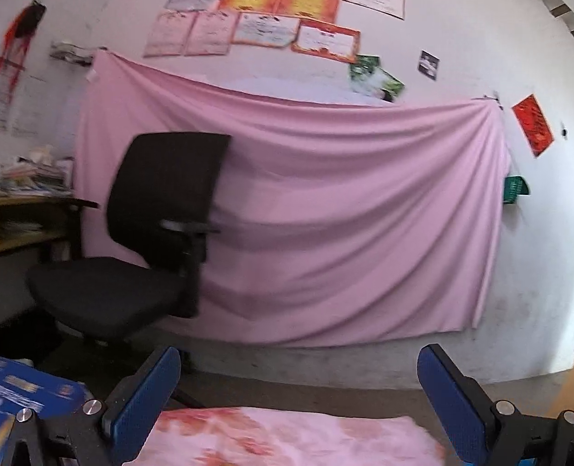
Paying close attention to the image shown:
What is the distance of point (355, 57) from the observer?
1018 mm

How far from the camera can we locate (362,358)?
1138mm

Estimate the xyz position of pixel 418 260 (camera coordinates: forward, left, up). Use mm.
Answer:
(1024, -513, -98)

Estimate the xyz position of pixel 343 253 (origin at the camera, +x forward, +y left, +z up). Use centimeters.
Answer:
(103.2, -20.8, -7.3)

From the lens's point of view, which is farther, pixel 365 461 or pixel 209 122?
pixel 209 122

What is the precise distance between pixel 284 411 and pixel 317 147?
0.86 metres

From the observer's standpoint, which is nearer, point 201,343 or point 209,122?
point 209,122

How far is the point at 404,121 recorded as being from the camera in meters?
1.01

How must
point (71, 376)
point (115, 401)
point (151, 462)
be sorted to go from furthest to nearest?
point (71, 376), point (151, 462), point (115, 401)

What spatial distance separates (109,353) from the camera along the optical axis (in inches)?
38.71

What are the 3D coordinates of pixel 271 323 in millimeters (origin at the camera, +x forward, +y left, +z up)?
(1035, 60, -341)

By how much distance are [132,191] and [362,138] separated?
33.11 inches

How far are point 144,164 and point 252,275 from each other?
56.2cm

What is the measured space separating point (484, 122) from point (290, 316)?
125.6 cm

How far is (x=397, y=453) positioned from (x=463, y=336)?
119.4 cm

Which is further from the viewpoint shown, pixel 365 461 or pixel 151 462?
pixel 365 461

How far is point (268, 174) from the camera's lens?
1.01 meters

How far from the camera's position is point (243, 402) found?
96.6 centimetres

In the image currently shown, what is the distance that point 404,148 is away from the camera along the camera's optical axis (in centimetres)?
101.7

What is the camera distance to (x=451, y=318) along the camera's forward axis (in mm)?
1065

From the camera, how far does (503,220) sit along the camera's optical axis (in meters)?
1.11

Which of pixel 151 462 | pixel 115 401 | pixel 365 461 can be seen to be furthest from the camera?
pixel 365 461

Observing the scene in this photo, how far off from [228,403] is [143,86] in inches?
50.94
